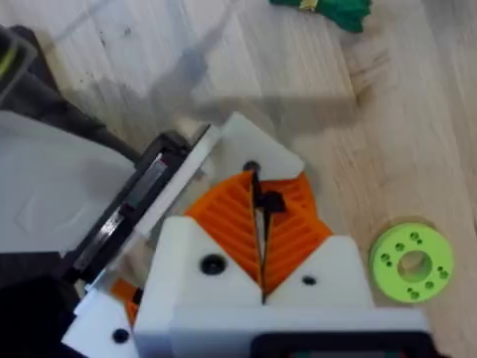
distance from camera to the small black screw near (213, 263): 13 cm
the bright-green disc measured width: 9 cm
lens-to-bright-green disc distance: 39 cm
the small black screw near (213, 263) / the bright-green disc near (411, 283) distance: 34 cm
